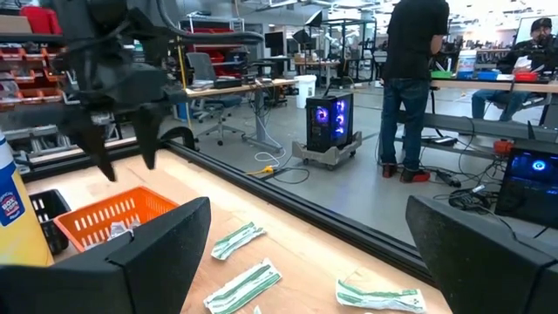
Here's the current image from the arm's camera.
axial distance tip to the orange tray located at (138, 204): 26.1 centimetres.
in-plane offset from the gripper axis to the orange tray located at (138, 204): 21.5 centimetres left / 15.0 centimetres down.
